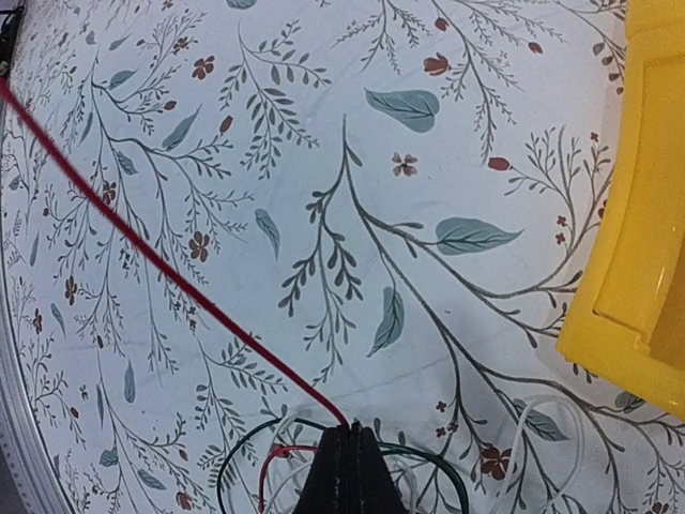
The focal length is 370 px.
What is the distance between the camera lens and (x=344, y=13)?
0.516 feet

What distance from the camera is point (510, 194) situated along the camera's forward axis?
0.421ft

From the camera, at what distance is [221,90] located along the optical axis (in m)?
0.17

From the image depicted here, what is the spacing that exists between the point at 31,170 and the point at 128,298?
196mm

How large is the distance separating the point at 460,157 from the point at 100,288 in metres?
0.21

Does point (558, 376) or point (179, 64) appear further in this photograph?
point (179, 64)

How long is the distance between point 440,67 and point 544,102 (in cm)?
4.7

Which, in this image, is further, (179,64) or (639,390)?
(179,64)

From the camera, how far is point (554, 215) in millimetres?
122

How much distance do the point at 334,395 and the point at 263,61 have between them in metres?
0.16

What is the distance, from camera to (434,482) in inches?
4.92

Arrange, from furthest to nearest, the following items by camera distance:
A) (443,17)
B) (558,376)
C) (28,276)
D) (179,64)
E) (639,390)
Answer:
(28,276) > (179,64) > (443,17) > (558,376) > (639,390)

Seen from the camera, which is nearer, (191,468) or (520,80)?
(520,80)

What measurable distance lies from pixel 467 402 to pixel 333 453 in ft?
0.23

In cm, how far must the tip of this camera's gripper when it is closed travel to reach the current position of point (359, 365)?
4.7

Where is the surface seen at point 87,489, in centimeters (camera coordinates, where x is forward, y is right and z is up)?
(18.6, -19.2, -17.6)

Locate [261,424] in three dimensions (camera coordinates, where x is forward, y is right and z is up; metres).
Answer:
(0.149, -0.037, -0.076)

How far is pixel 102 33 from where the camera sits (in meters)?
0.23

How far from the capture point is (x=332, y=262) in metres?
0.15

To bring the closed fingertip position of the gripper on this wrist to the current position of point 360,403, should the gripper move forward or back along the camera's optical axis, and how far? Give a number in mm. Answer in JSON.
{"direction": "forward", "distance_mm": 44}

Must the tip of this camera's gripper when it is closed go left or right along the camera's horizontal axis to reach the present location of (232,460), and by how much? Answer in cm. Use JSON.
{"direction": "left", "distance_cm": 5.5}

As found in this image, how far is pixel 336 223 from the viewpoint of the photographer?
0.15m

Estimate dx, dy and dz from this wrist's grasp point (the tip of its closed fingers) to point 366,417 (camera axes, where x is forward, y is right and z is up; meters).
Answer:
(0.043, 0.008, -0.013)

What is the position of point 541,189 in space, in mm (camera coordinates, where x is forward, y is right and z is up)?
(125, 76, 25)

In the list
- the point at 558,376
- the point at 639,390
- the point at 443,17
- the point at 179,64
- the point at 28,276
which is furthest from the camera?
the point at 28,276

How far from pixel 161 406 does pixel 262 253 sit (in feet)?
0.34

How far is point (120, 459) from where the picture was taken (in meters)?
0.17
